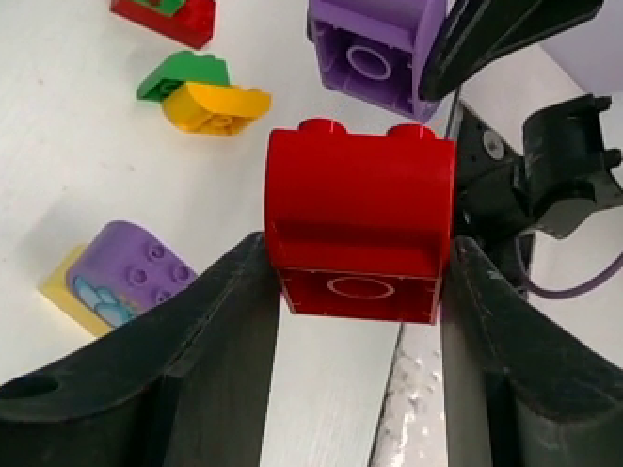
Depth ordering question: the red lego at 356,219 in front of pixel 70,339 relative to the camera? Yes.
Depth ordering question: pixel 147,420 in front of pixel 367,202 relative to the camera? Yes.
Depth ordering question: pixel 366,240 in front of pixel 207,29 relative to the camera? Yes.
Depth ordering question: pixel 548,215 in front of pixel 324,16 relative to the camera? No.
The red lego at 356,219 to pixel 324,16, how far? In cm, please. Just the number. 8.4
